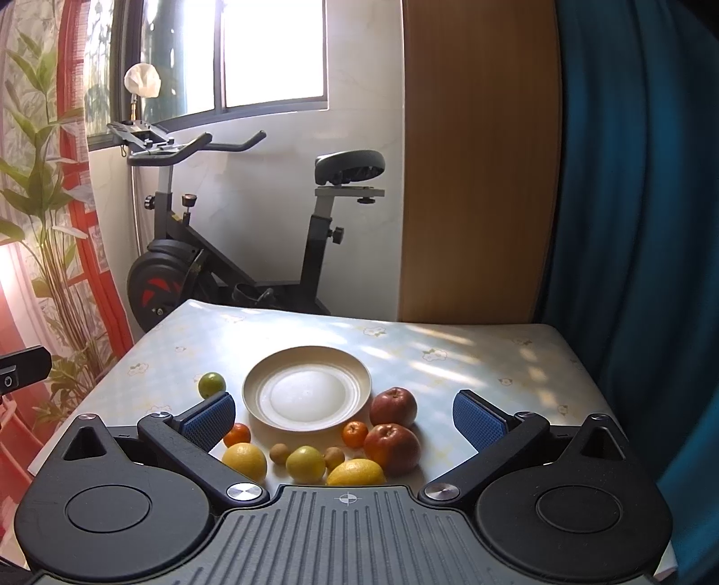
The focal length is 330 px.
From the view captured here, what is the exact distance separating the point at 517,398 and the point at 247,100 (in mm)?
1461

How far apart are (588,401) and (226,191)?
1.380 metres

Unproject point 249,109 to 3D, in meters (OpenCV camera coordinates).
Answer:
(-0.402, -0.866, 1.189)

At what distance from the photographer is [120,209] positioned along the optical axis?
119.3 centimetres

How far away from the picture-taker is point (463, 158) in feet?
1.810

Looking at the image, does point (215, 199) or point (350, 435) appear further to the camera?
point (215, 199)

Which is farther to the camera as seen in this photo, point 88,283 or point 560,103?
point 88,283

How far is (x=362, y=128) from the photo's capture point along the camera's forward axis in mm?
1073

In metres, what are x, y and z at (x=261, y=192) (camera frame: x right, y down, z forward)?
(-0.330, -0.485, 1.249)

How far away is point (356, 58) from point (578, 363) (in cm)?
115.9

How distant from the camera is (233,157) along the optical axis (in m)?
1.186

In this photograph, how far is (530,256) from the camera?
0.624m

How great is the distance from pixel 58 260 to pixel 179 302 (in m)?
0.534

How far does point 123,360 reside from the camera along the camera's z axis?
590 mm

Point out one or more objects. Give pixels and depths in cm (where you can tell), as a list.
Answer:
- lemon (356,473): 33.3 cm
- blue curtain (629,225)
- empty cream plate (307,386): 52.9 cm
- table (472,360): 57.8 cm
- exercise bike (219,256): 108.8 cm

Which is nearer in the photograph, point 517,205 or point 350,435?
point 350,435

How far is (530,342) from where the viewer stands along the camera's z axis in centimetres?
61.5

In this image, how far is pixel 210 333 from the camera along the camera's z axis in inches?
26.82
